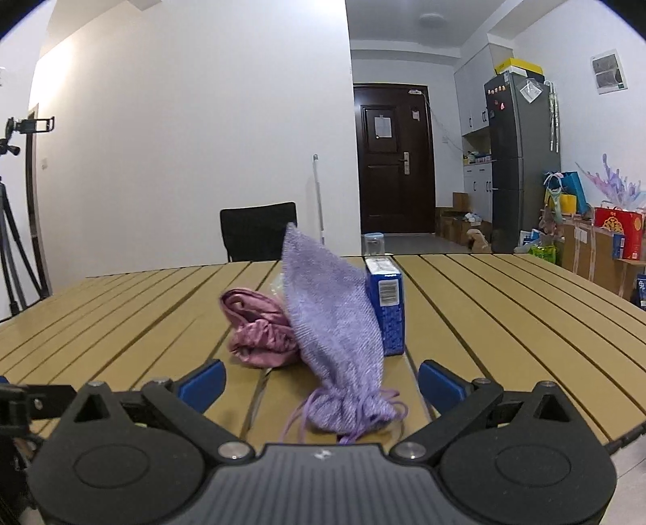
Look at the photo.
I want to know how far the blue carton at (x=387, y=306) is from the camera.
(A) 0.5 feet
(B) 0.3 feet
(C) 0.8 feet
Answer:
C
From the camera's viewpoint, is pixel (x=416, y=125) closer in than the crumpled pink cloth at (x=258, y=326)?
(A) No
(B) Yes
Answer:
A
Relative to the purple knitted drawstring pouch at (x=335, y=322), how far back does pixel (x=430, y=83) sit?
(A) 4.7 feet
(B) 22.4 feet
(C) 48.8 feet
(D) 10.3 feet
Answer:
D
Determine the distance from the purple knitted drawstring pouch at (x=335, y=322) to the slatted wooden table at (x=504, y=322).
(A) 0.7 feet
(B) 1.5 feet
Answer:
A
